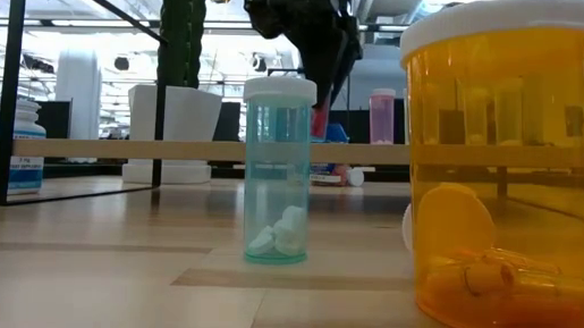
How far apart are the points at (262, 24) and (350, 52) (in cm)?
10.0
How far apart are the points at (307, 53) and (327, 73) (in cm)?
2.7
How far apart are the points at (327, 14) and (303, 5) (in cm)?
4.7
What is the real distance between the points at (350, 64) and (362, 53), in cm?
5.0
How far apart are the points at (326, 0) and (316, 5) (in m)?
0.008
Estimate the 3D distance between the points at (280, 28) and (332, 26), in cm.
9.8
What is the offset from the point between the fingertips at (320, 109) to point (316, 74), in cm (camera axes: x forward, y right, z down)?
-2.4, -0.4, -3.3
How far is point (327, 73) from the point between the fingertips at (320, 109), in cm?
4.4
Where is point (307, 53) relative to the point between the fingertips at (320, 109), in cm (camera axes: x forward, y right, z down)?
-2.3, -1.3, -5.3
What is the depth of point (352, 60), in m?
0.408
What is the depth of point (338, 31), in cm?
33.6
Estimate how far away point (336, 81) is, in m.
0.399
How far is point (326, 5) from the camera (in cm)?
29.4
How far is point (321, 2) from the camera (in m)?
0.295
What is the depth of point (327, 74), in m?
0.359
